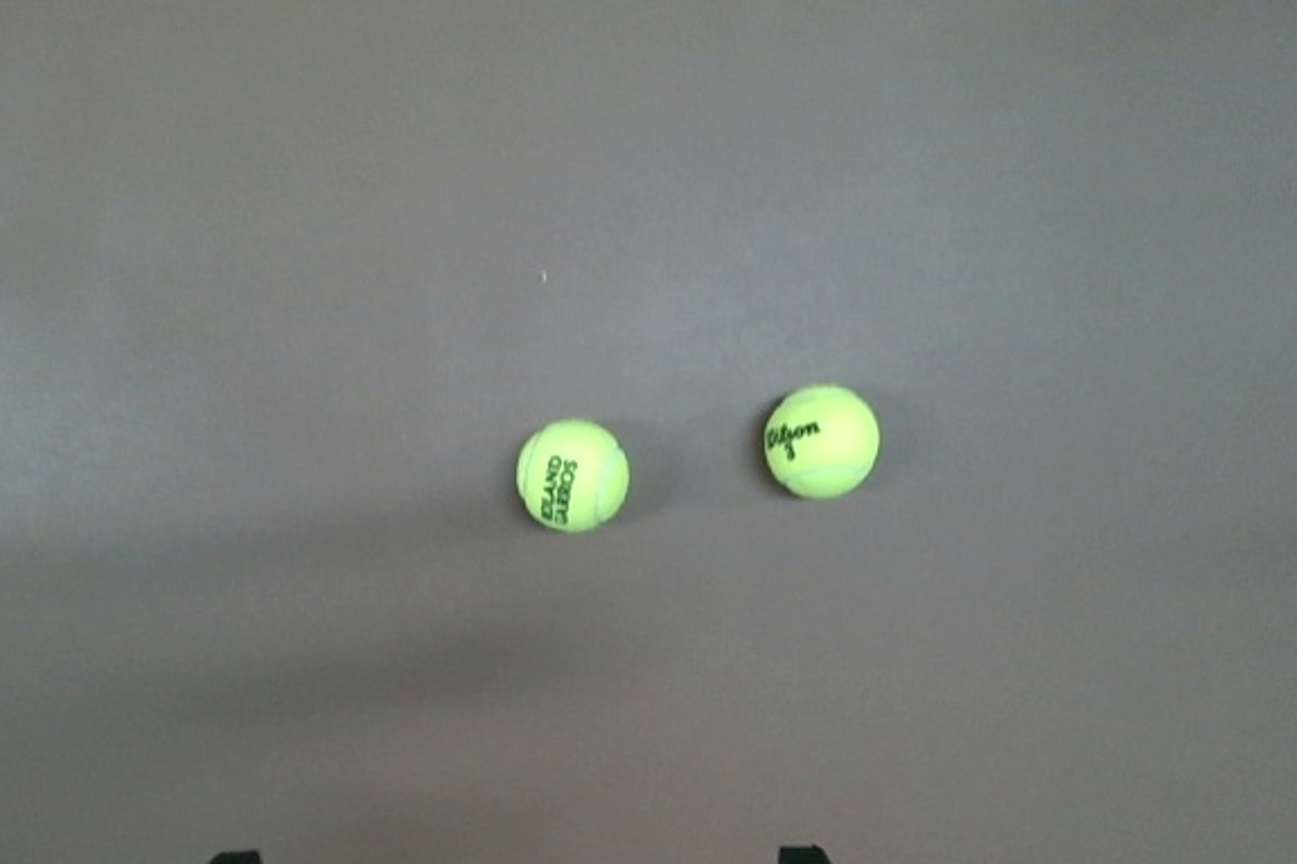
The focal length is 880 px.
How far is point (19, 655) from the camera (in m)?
0.602
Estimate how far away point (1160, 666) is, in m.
0.573
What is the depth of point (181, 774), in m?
0.612
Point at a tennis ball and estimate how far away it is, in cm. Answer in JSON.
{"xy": [571, 474], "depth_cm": 50.6}
